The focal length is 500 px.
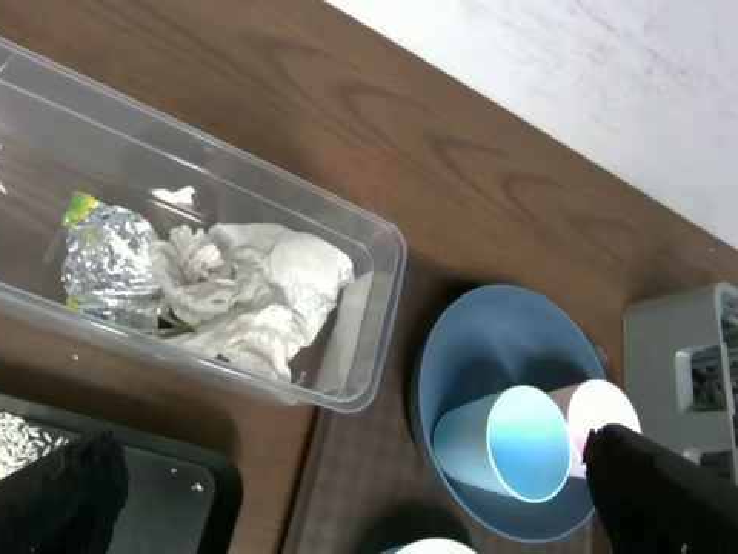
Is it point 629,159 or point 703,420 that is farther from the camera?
point 629,159

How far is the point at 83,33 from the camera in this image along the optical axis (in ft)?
1.303

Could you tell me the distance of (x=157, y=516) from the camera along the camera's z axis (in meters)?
0.311

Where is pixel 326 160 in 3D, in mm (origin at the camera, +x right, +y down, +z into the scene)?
(-40, -107, 462)

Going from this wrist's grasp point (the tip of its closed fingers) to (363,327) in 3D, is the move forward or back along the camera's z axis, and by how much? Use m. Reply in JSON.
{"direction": "forward", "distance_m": 0.252}

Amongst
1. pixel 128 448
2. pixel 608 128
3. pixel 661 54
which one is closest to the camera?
pixel 128 448

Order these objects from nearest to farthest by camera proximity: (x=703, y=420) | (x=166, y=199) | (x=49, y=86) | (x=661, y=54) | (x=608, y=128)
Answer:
(x=49, y=86) → (x=166, y=199) → (x=703, y=420) → (x=661, y=54) → (x=608, y=128)

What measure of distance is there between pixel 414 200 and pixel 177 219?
0.225 meters

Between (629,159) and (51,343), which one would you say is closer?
(51,343)

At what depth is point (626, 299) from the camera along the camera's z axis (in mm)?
584

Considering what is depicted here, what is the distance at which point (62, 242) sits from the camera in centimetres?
33.8

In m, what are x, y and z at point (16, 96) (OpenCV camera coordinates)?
(-0.222, -0.114, 0.304)

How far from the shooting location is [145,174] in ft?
1.144

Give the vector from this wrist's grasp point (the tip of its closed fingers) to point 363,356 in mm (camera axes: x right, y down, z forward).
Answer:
(0, 18, 232)

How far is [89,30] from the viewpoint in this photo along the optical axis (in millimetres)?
400

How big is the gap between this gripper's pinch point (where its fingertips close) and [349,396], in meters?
0.209

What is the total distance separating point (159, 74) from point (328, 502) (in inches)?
14.56

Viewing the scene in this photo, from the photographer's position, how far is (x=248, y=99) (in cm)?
44.6

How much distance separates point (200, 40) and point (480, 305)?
0.345 meters

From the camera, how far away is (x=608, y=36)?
497 millimetres

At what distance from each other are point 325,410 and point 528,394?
15.1 cm

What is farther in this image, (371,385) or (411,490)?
(411,490)

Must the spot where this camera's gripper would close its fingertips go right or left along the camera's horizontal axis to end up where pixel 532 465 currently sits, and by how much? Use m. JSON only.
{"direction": "right", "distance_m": 0.124}

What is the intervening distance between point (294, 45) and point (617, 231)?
0.434m

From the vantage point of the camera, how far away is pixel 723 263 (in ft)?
2.287

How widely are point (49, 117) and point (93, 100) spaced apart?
0.045 metres

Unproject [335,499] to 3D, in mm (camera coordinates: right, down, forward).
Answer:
(-25, 163, 364)
